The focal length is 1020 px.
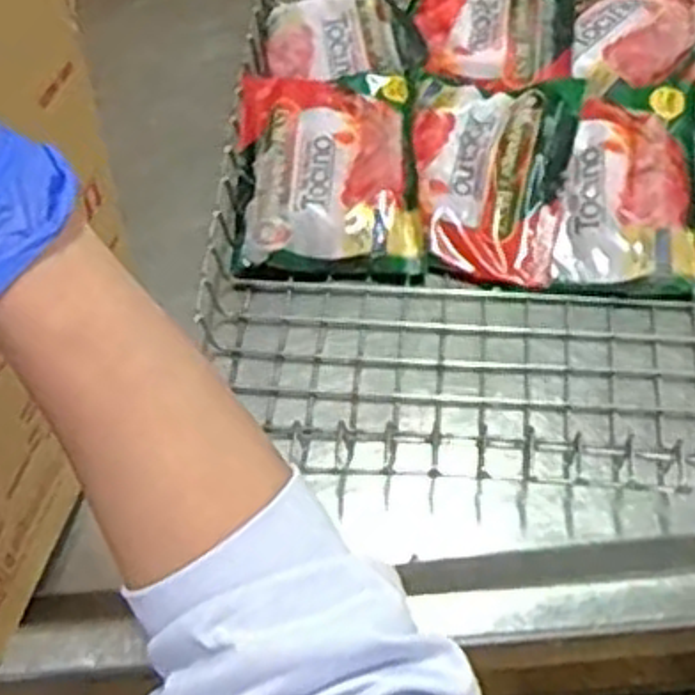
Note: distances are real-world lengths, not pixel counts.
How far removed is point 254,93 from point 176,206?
9.5 centimetres

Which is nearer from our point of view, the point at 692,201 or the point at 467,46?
the point at 692,201

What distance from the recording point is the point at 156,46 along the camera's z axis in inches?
31.13

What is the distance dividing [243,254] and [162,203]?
75 mm

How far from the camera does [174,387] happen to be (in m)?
0.312

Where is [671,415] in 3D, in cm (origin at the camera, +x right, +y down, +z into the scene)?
(18.8, 4.0, 60.4)

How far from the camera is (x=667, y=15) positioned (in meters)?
0.711

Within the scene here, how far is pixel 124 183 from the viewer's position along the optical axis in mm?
691

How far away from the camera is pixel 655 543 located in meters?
0.569

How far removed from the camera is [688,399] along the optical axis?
608 millimetres

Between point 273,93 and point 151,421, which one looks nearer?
point 151,421

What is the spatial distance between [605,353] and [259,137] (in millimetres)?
263

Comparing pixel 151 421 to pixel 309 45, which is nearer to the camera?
pixel 151 421

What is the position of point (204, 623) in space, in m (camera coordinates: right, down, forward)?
(-0.042, 0.081, 0.300)

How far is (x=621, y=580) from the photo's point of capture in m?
0.552

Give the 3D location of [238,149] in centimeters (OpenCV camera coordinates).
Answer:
(-7.2, -13.1, 67.1)

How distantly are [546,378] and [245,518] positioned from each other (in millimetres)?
350

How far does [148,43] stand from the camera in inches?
31.16

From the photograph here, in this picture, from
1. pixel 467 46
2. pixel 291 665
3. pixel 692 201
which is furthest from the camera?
pixel 467 46

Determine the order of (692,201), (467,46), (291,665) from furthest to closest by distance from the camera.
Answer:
(467,46) → (692,201) → (291,665)

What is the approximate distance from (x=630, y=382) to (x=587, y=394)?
28 mm

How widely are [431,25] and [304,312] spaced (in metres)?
0.235

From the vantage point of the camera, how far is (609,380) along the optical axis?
620mm
